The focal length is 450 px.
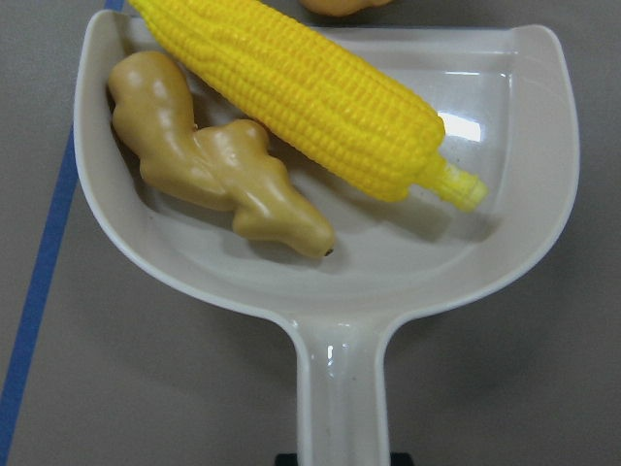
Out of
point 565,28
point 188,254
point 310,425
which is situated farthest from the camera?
point 565,28

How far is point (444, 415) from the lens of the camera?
21.8 centimetres

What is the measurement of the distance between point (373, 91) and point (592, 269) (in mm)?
150

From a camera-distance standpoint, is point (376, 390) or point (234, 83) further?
point (234, 83)

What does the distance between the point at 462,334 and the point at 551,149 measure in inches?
3.95

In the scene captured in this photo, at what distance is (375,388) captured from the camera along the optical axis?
15.0 cm

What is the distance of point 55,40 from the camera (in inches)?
9.74

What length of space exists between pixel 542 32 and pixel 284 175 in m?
0.167

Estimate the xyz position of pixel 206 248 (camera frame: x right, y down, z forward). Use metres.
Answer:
(-0.051, 0.006, 0.220)

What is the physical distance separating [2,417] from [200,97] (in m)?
0.181

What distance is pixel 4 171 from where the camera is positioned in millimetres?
232

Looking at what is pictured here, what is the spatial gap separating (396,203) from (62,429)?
0.193 m

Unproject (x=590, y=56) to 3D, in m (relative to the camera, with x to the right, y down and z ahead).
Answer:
(0.162, -0.104, 0.260)

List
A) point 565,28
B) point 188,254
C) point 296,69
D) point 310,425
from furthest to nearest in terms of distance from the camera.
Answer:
point 565,28, point 188,254, point 296,69, point 310,425

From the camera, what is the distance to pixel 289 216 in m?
0.201

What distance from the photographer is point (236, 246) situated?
221 mm

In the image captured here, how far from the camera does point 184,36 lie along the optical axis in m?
0.204

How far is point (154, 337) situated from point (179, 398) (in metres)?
0.032

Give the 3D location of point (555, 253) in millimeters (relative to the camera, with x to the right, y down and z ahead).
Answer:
(128, 10, 237)

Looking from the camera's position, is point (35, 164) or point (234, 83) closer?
point (234, 83)

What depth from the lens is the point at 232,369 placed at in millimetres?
218

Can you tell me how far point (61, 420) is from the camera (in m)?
0.210

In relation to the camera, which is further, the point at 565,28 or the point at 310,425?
the point at 565,28
